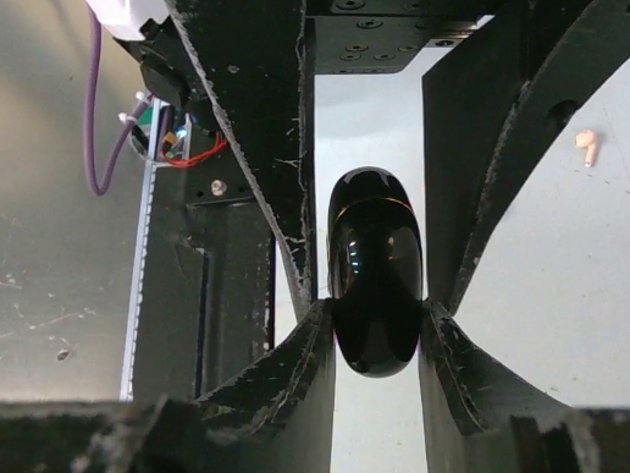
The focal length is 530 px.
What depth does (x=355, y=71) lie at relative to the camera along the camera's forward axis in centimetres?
16.8

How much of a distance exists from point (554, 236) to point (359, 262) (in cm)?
34.5

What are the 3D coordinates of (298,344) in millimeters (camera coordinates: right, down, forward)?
(-3, 22, 108)

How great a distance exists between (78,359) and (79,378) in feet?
0.05

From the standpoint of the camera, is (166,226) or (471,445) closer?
(471,445)

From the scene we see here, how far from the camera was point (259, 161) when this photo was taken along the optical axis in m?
0.11

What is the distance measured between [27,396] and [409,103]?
427mm

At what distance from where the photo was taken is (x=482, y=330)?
40.2cm

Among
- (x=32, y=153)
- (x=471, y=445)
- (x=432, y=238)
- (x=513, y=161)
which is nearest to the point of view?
(x=471, y=445)

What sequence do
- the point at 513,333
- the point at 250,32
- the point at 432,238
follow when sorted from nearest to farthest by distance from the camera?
1. the point at 250,32
2. the point at 432,238
3. the point at 513,333

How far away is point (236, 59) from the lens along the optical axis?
0.09 metres

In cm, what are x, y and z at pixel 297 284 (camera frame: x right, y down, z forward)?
(-0.4, 1.3, 14.6)

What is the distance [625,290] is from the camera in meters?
0.38

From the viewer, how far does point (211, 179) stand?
507 mm

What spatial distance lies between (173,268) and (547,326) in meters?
0.32

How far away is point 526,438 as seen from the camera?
0.04m

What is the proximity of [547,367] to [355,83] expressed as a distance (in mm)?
313

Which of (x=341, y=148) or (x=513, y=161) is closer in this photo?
(x=513, y=161)

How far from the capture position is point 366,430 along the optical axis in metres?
0.40

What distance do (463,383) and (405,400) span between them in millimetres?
336

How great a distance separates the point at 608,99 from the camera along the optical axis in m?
0.44

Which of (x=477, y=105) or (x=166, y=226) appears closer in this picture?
(x=477, y=105)

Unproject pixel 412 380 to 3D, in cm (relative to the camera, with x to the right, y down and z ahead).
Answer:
(7.7, 11.3, 40.3)
